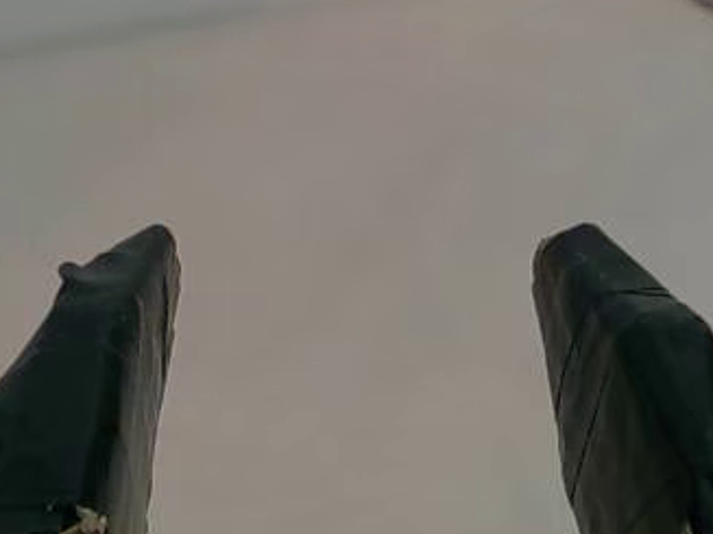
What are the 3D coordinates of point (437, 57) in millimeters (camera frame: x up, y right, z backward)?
(188, 72, -789)

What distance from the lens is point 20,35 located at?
0.834m

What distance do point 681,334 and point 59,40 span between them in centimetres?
86.2

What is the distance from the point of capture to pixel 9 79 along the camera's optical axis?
2.640 ft

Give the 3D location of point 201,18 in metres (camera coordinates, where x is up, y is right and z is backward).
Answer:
(0.251, -0.156, -0.869)

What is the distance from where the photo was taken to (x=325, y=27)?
842mm

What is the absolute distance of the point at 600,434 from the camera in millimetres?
87

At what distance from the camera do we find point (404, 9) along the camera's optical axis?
0.858 metres

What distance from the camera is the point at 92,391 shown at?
2.79 inches

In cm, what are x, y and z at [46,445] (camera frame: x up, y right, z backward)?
(-1.3, -2.3, -6.7)

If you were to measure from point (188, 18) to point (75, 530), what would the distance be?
0.860 meters

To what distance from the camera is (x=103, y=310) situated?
0.079 metres

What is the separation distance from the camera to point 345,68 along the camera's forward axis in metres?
0.782

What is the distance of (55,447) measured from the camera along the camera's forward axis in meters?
0.067
